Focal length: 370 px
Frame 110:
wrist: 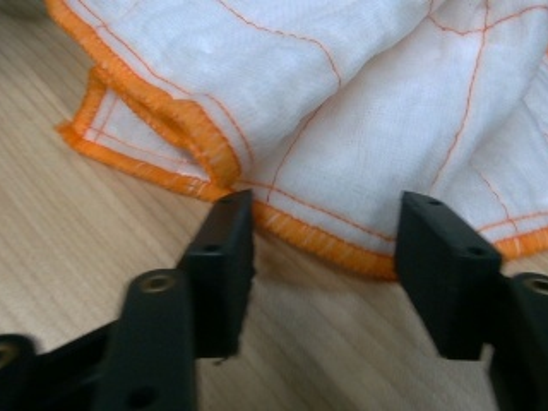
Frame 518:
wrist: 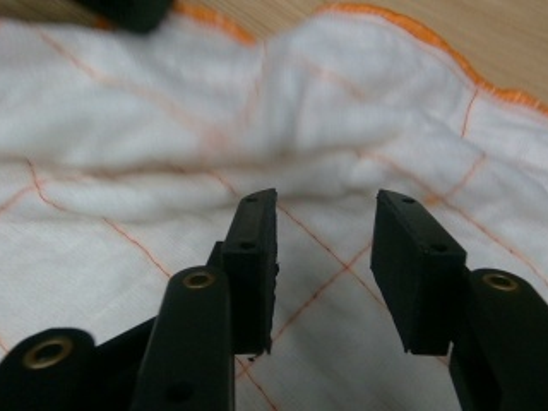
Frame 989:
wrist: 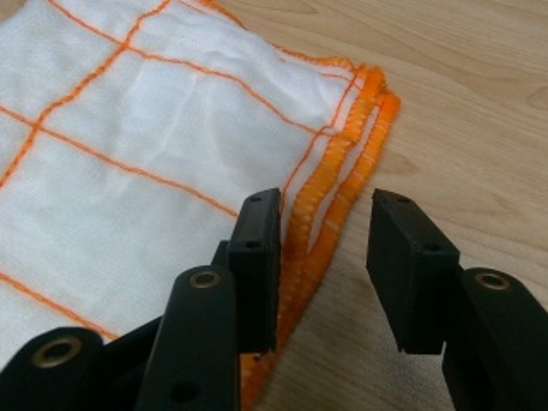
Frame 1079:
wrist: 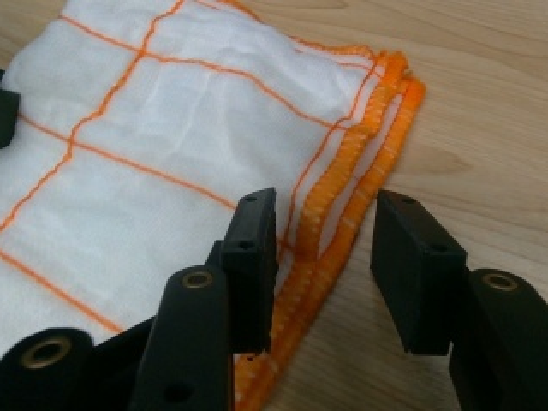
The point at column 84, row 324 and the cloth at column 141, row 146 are 0.065 m apart.
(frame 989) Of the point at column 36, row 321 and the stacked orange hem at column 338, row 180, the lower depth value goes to the point at column 36, row 321.
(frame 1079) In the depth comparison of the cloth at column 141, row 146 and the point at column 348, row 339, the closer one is the point at column 348, row 339.
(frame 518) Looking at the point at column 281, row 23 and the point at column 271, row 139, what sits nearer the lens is the point at column 271, row 139.
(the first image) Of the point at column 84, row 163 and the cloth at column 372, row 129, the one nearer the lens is the cloth at column 372, row 129.
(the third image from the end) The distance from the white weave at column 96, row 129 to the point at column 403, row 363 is 0.134 m.
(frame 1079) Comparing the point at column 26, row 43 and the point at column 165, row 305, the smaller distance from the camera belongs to the point at column 165, row 305.
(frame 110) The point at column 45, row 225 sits 0.119 m from the camera.
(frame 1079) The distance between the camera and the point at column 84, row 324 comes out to 0.098 m.
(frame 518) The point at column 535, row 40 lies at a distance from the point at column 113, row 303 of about 0.215 m.
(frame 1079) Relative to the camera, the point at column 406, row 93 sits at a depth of 0.134 m.
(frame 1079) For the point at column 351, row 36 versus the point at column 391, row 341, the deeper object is the point at column 351, row 36.
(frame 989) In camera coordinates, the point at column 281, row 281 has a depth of 0.112 m.
